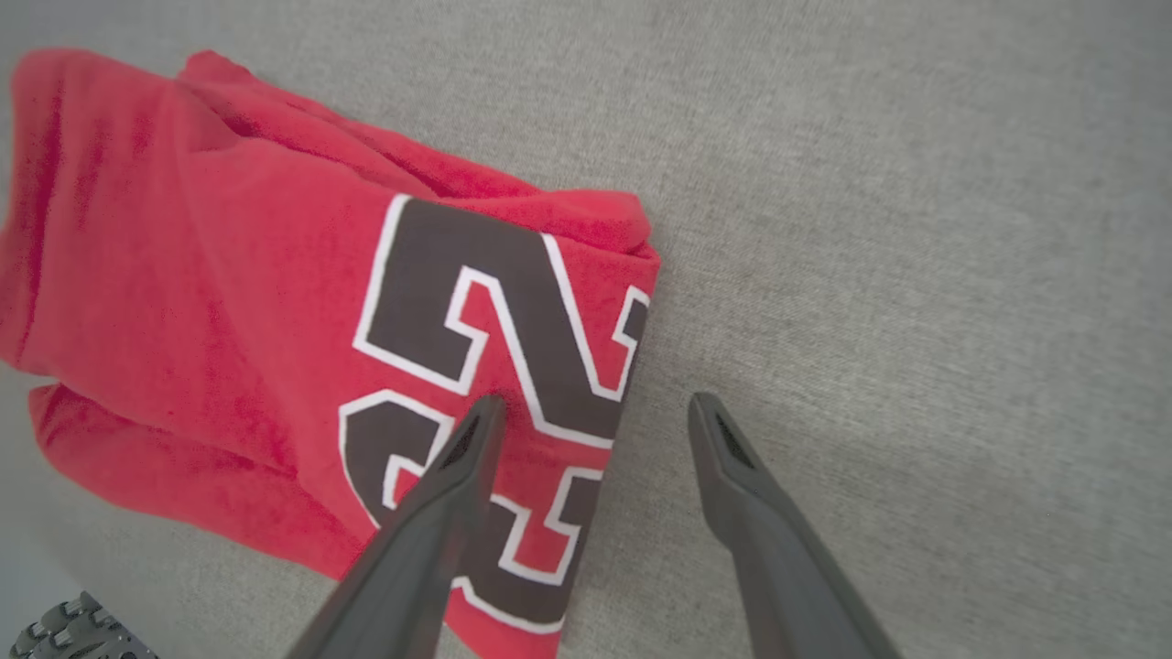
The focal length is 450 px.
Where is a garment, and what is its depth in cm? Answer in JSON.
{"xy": [287, 280], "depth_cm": 10.8}
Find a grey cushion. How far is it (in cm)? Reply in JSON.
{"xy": [893, 158], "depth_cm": 13.9}
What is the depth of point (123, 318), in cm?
13.1
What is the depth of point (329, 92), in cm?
18.6
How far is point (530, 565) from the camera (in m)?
0.112
